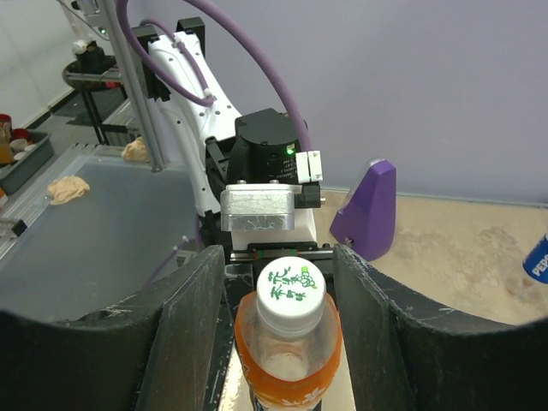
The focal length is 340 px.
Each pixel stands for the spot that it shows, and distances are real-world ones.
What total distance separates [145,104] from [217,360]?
0.571m

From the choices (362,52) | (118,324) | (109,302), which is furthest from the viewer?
(362,52)

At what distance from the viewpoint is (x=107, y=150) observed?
93.9 centimetres

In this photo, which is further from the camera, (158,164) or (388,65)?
(158,164)

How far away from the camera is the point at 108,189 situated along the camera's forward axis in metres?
0.822

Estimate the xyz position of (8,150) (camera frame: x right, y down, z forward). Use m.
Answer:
(-1.653, -0.367, 2.023)

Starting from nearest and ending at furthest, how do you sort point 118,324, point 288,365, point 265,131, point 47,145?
point 118,324 < point 288,365 < point 265,131 < point 47,145

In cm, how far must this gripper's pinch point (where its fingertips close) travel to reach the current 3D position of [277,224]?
4.1

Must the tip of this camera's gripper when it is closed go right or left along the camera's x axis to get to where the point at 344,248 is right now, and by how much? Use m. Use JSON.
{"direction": "right", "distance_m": 0.027}

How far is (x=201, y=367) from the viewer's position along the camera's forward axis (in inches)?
4.14

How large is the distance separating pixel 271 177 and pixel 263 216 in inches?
3.50

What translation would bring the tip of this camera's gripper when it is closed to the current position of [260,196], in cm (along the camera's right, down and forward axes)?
(-1.0, -2.6, 4.0)

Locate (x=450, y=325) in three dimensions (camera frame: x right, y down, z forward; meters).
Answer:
(0.032, 0.022, 0.063)

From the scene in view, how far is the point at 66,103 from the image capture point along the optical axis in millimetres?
2838

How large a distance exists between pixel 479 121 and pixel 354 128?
25.7 cm

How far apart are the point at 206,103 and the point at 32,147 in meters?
2.323

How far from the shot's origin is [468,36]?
59.6cm

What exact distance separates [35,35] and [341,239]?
2923 millimetres

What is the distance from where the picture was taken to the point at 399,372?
0.064m

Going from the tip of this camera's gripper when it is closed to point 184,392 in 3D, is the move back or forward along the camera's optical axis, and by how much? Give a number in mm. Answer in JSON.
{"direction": "back", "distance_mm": 62}

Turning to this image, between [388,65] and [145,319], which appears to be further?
[388,65]

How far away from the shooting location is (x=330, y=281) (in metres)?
0.223

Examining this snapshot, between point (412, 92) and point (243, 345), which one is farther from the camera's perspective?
point (412, 92)

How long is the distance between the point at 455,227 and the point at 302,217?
62.7 cm

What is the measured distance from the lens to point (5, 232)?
28.19 inches

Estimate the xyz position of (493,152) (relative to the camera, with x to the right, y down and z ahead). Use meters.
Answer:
(0.480, -0.130, 0.752)

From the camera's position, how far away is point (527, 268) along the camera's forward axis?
56.4 cm
